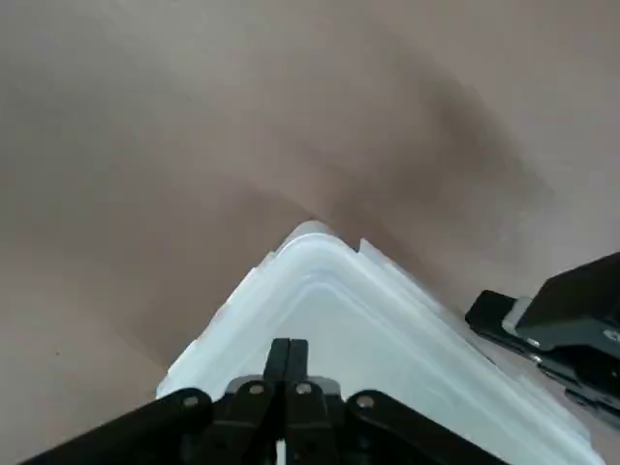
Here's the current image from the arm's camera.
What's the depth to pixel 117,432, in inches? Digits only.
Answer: 3.5
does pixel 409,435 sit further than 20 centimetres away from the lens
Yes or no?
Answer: No.
